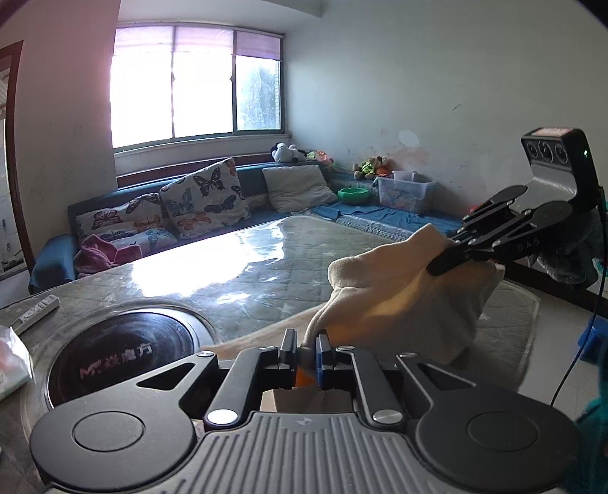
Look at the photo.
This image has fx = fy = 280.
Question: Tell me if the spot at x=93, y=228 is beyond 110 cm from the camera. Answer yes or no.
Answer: yes

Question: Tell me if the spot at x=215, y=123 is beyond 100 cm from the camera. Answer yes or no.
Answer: yes

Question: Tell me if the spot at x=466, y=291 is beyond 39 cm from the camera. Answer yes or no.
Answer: no

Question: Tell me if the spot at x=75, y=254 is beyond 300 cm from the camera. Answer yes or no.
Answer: no

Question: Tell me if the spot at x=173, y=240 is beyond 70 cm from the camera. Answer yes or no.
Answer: yes

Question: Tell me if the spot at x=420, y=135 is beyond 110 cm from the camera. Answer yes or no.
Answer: yes

